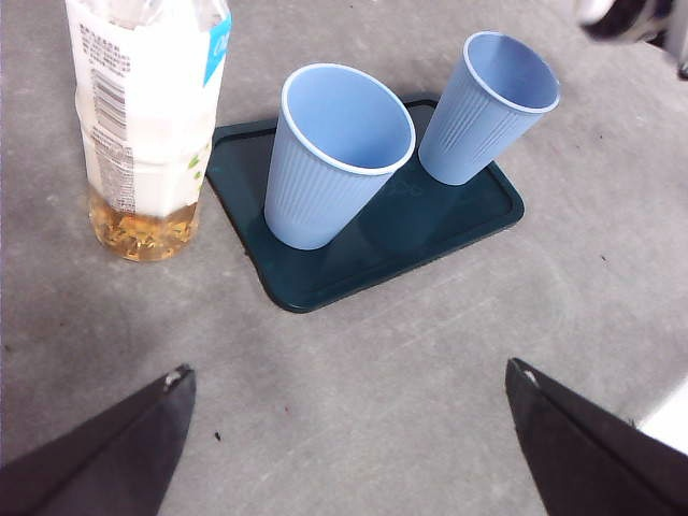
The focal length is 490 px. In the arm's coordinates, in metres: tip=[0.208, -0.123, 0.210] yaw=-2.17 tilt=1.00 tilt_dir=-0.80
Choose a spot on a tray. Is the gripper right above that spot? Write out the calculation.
Tray: at (419, 219)
Going straight down, the gripper lands at: (252, 503)
Offset right in the image ≈ 0.116 m
Offset up in the image ≈ 0.225 m
Image right, in the arm's axes = (cos(yaw), sin(yaw)) = (cos(-2.17), sin(-2.17)) = (-0.564, -0.826)
Image up, in the arm's axes = (-sin(yaw), cos(yaw)) = (0.826, -0.564)
Move = offset right × image right + offset up × image up = 0.116 × (-0.564, -0.826) + 0.225 × (0.826, -0.564) = (0.120, -0.223) m
Target = tip + move = (0.208, -0.123) + (0.120, -0.223) = (0.328, -0.346) m
Distance to move = √(0.120² + (-0.223)²) = 0.253 m
Lined up (within 0.02 m)? 0.253 ≥ 0.02, so no
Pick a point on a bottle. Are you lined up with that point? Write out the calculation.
Bottle: at (148, 56)
Going straight down, the gripper lands at: (252, 503)
Offset right in the image ≈ -0.078 m
Offset up in the image ≈ 0.125 m
Image right, in the arm's axes = (cos(yaw), sin(yaw)) = (cos(-2.17), sin(-2.17)) = (-0.564, -0.826)
Image up, in the arm's axes = (-sin(yaw), cos(yaw)) = (0.826, -0.564)
Move = offset right × image right + offset up × image up = -0.078 × (-0.564, -0.826) + 0.125 × (0.826, -0.564) = (0.147, -0.006) m
Target = tip + move = (0.208, -0.123) + (0.147, -0.006) = (0.355, -0.129) m
Distance to move = √(0.147² + (-0.006)²) = 0.147 m
Lined up (within 0.02 m)? 0.147 ≥ 0.02, so no
